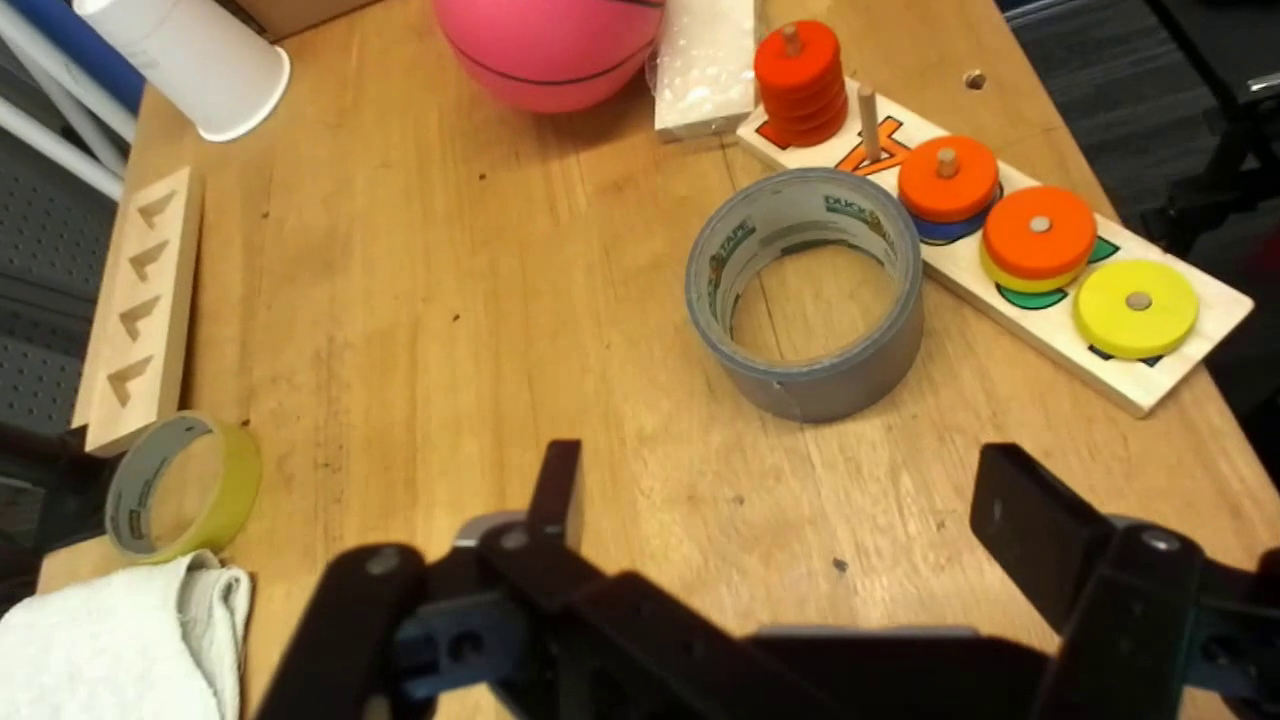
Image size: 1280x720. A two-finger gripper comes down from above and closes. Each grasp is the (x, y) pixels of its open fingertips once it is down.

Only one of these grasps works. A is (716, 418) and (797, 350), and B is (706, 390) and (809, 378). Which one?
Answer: A

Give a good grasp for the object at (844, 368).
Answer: [[867, 284], [946, 256]]

